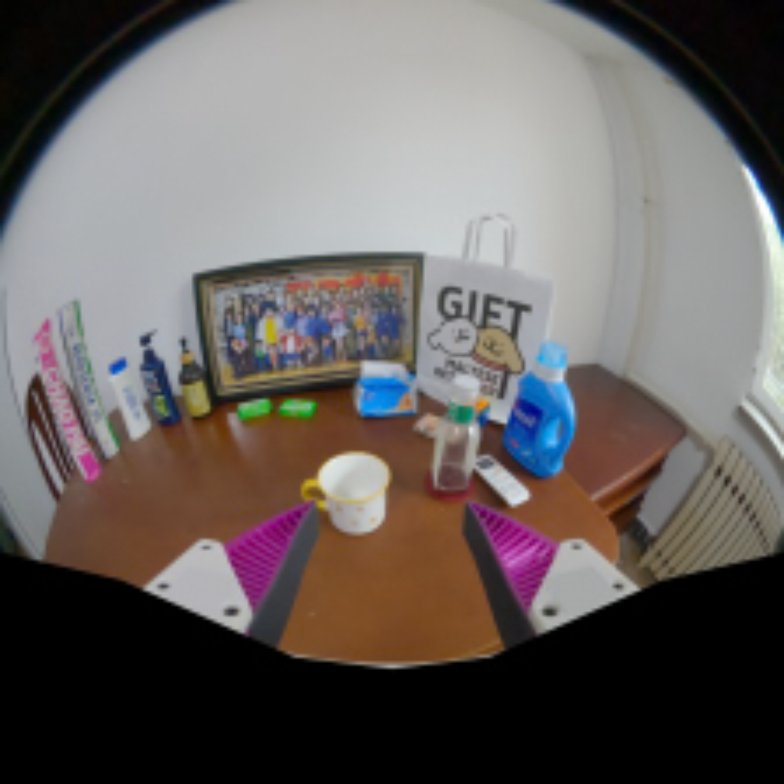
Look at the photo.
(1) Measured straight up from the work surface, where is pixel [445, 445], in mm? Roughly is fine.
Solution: 113 millimeters
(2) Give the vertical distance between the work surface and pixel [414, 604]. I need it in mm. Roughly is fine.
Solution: 0 millimeters
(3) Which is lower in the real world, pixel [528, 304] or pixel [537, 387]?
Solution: Pixel [537, 387]
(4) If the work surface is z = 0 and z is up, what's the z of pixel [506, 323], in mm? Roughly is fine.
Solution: 233 millimeters
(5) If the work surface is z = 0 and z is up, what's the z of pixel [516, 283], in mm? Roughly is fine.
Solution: 317 millimeters
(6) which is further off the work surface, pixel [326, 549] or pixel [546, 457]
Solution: Pixel [546, 457]
